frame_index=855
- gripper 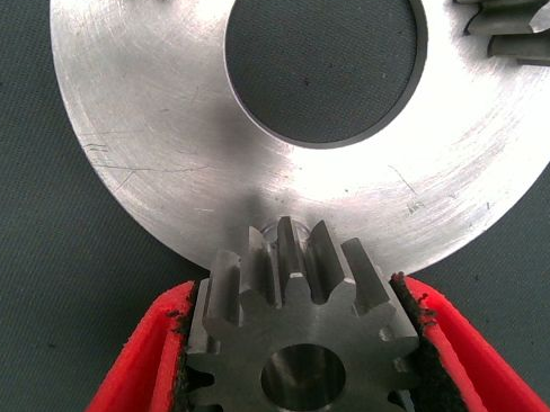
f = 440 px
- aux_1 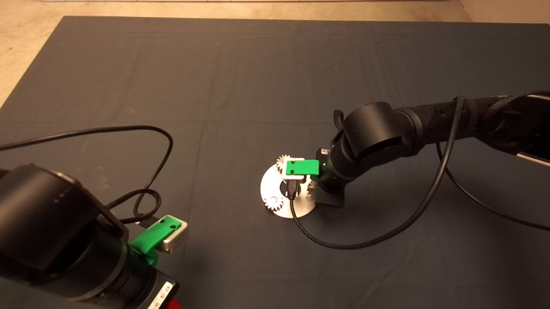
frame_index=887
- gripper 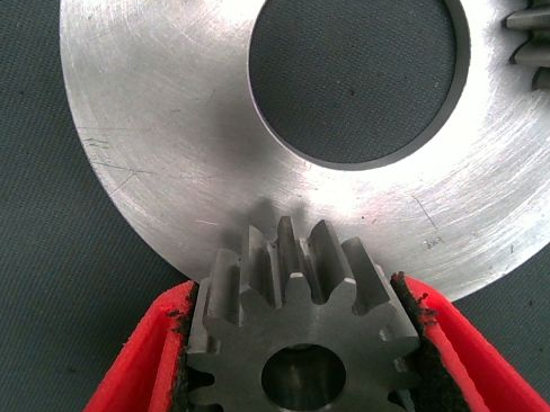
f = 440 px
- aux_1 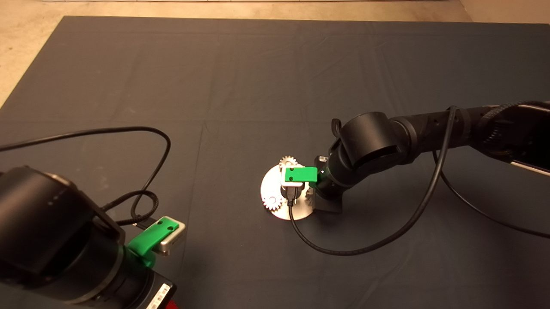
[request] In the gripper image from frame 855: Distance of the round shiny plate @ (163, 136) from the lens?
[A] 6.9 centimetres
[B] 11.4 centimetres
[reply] B
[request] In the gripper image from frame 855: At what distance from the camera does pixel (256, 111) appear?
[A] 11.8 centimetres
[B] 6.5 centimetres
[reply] A
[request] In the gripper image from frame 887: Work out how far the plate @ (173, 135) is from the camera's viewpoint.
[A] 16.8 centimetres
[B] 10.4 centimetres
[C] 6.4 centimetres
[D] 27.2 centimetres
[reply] B
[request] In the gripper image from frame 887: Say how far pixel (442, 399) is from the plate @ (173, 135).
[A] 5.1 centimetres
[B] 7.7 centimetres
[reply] B
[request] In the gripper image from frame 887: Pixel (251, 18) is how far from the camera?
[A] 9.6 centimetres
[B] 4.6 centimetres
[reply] A
